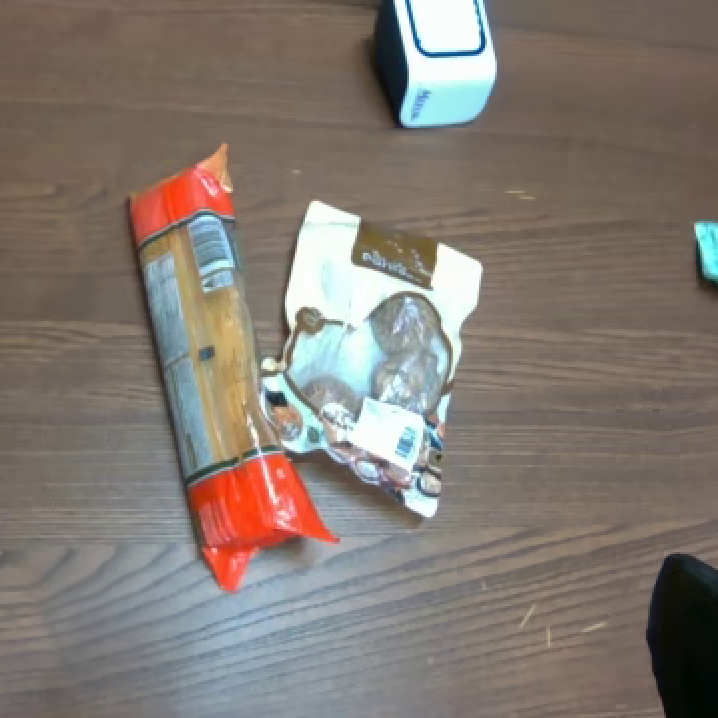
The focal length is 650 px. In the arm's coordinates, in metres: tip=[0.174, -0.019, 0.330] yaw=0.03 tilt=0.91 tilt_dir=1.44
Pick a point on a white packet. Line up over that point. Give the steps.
White packet: at (383, 286)
Spot straight below the gripper: (187, 643)
Error right in the picture ≈ 0.130 m
Error up in the picture ≈ 0.255 m
Picture right, in the arm's axes = (cos(yaw), sin(yaw)) = (cos(0.03), sin(0.03)) = (1.000, 0.030)
Picture up, in the arm's axes = (-sin(yaw), cos(yaw)) = (-0.030, 1.000)
Move = error right · picture right + error up · picture up = 0.130 · (1.000, 0.030) + 0.255 · (-0.030, 1.000) = (0.122, 0.259) m
Target = tip + move = (0.174, -0.019) + (0.122, 0.259) = (0.296, 0.240) m
Distance to move = √(0.122² + 0.259²) = 0.286 m
Lined up to begin with (within 0.02 m)? 0.286 ≥ 0.02, so no
